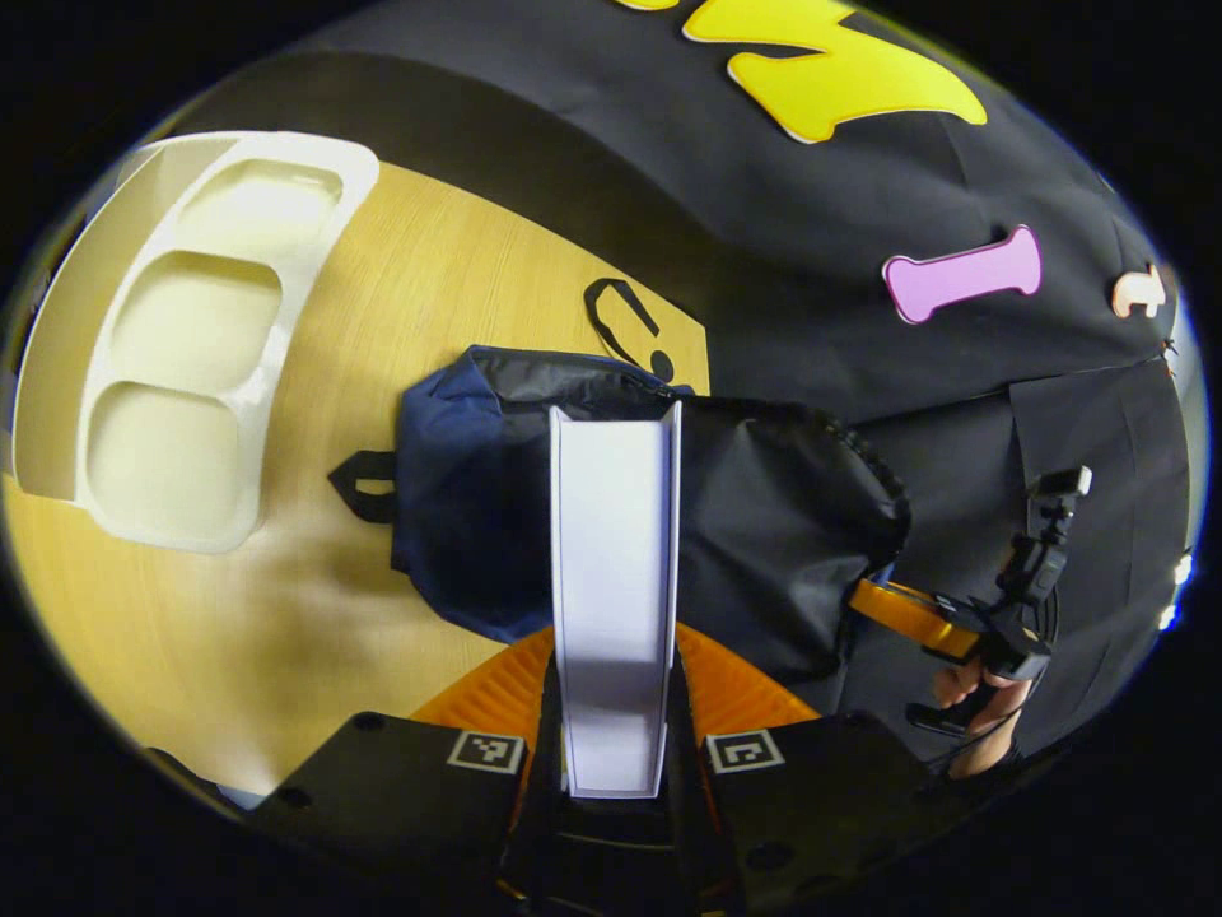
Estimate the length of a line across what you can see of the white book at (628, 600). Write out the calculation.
Actual size ≈ 3.4 cm
Endpoints: (554, 600), (674, 600)
Apparent size = 674 − 554 = 120 px
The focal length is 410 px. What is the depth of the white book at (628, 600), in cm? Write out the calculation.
Distance from the camera = focal length × actual size / apparent size = 410 × 3.4 / 120 = 11.6 cm
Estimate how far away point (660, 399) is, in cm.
36.5
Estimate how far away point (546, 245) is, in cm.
46.7
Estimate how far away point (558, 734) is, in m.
0.074
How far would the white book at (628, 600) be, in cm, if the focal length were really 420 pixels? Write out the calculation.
Distance from the camera = focal length × actual size / apparent size = 420 × 3.4 / 120 = 11.9 cm
